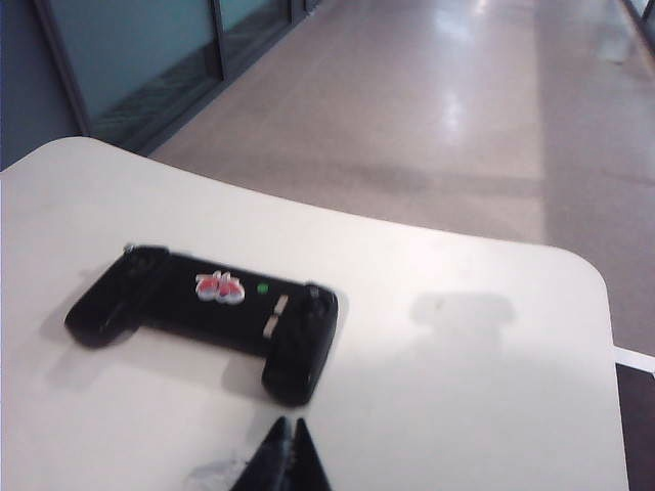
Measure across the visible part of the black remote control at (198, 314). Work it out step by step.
Physical span ≈ 20.8 cm
Opposite edges: (94, 284), (328, 352)
Span in the image = √((328 - 94)² + (352 - 284)²) = 244 px
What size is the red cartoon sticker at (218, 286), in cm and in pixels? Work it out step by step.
Physical span ≈ 4.3 cm
Opposite edges: (197, 284), (243, 290)
Span in the image = √((243 - 197)² + (290 - 284)²) = 46 px
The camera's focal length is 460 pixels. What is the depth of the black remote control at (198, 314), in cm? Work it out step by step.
Distance = focal length · physical span / span in the image = 460 · 20.8 / 244 = 39.2 cm
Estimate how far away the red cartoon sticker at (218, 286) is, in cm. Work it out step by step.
Distance = focal length · physical span / span in the image = 460 · 4.3 / 46 = 43.0 cm
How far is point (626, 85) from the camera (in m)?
2.339
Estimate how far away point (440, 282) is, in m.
0.479
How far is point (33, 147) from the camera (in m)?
1.316
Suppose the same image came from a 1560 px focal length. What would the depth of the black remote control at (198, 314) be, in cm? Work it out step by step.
Distance = focal length · physical span / span in the image = 1560 · 20.8 / 244 = 133.0 cm
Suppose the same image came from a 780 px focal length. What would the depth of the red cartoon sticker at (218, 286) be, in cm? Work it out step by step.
Distance = focal length · physical span / span in the image = 780 · 4.3 / 46 = 72.9 cm
